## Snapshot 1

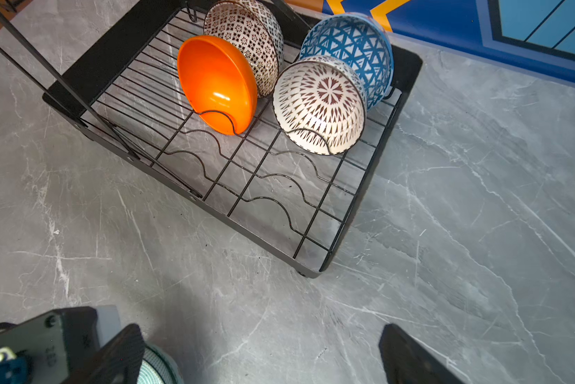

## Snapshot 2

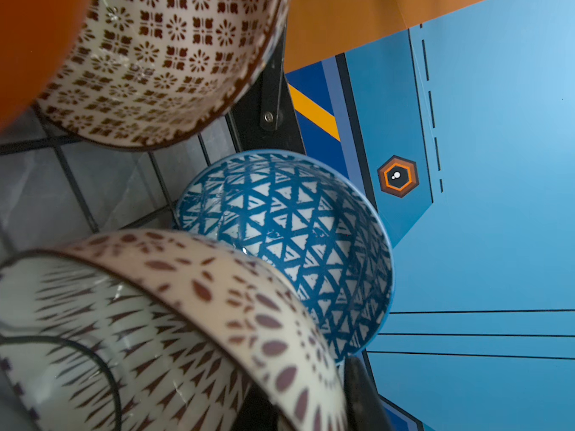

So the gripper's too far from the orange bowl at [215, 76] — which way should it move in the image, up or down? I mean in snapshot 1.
up
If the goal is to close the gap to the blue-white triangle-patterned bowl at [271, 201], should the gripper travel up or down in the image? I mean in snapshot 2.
up
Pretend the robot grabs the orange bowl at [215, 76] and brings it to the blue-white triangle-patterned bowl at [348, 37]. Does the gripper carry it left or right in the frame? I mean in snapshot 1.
right
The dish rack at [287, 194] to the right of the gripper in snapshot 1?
yes
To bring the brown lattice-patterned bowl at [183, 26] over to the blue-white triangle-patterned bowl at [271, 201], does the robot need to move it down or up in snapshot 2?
down
